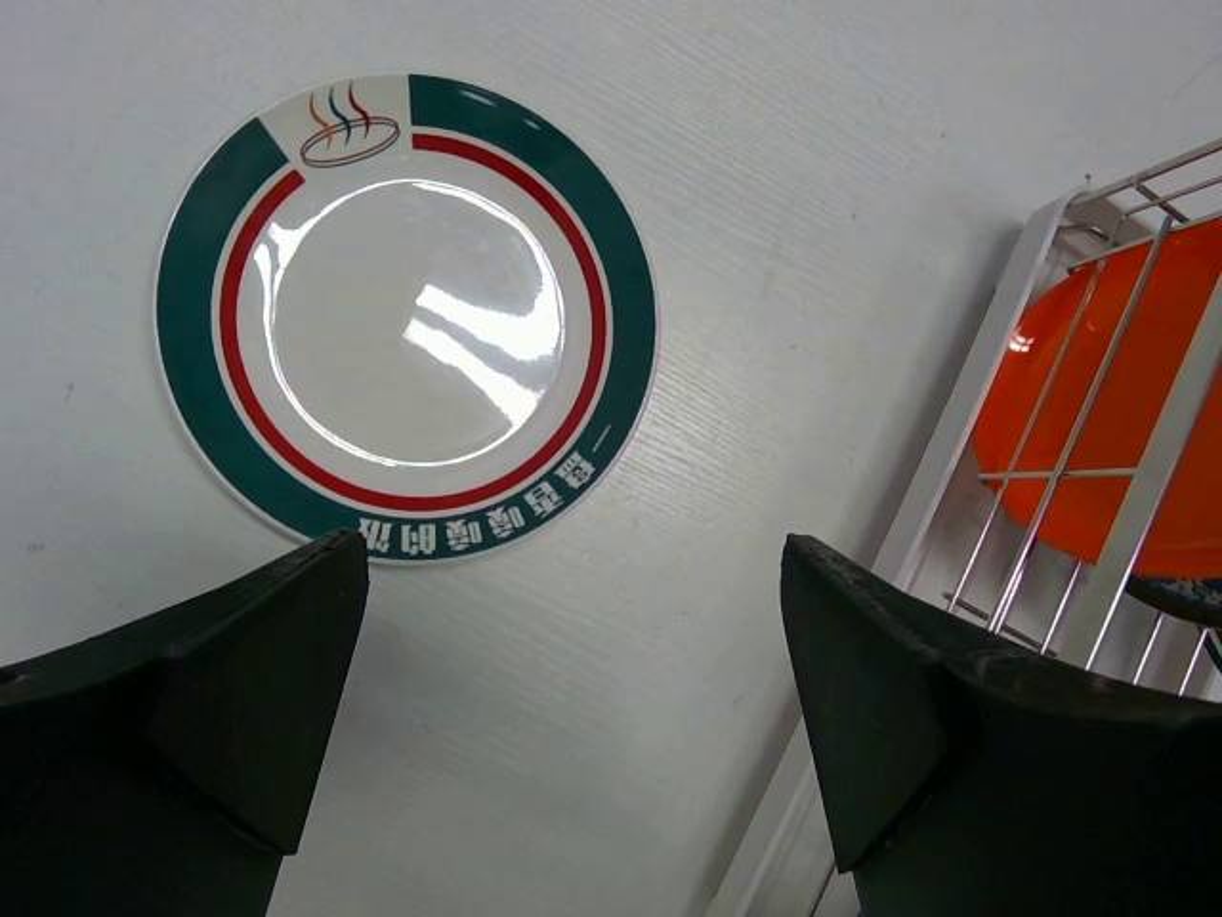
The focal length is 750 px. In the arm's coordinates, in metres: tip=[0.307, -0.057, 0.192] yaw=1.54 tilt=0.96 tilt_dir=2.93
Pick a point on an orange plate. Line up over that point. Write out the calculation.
Orange plate: at (1186, 535)
Going straight down, the gripper lands at: (485, 524)
Gap right in the image: about 0.236 m
Gap up in the image: about -0.003 m
Image right, in the arm's axes = (cos(yaw), sin(yaw)) = (cos(1.54), sin(1.54)) = (0.031, 1.000)
Image up, in the arm's axes = (-sin(yaw), cos(yaw)) = (-1.000, 0.031)
Move = gap right * image right + gap up * image up = 0.236 * (0.031, 1.000) + (-0.003) * (-1.000, 0.031) = (0.010, 0.236) m
New position = tip + move = (0.307, -0.057) + (0.010, 0.236) = (0.317, 0.179) m
Length of the move = sqrt(0.010^2 + 0.236^2) = 0.236 m
Lined up already (within 0.02 m)? 0.236 >= 0.02, so no
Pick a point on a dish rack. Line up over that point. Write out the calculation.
Dish rack: at (951, 549)
Going straight down, the gripper lands at: (485, 524)
Gap right in the image: about 0.227 m
Gap up in the image: about -0.014 m
Image right, in the arm's axes = (cos(yaw), sin(yaw)) = (cos(1.54), sin(1.54)) = (0.031, 1.000)
Image up, in the arm's axes = (-sin(yaw), cos(yaw)) = (-1.000, 0.031)
Move = gap right * image right + gap up * image up = 0.227 * (0.031, 1.000) + (-0.014) * (-1.000, 0.031) = (0.021, 0.227) m
New position = tip + move = (0.307, -0.057) + (0.021, 0.227) = (0.328, 0.170) m
Length of the move = sqrt(0.021^2 + 0.227^2) = 0.228 m
Lined up already (within 0.02 m)? 0.228 >= 0.02, so no
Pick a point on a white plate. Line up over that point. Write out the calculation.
White plate: at (409, 319)
Going straight down, the gripper lands at: (485, 524)
Gap right in the image: about -0.032 m
Gap up in the image: about 0.086 m
Image right, in the arm's axes = (cos(yaw), sin(yaw)) = (cos(1.54), sin(1.54)) = (0.031, 1.000)
Image up, in the arm's axes = (-sin(yaw), cos(yaw)) = (-1.000, 0.031)
Move = gap right * image right + gap up * image up = -0.032 * (0.031, 1.000) + 0.086 * (-1.000, 0.031) = (-0.087, -0.029) m
New position = tip + move = (0.307, -0.057) + (-0.087, -0.029) = (0.220, -0.086) m
Length of the move = sqrt((-0.087)^2 + (-0.029)^2) = 0.092 m
Lined up already (within 0.02 m)? 0.092 >= 0.02, so no
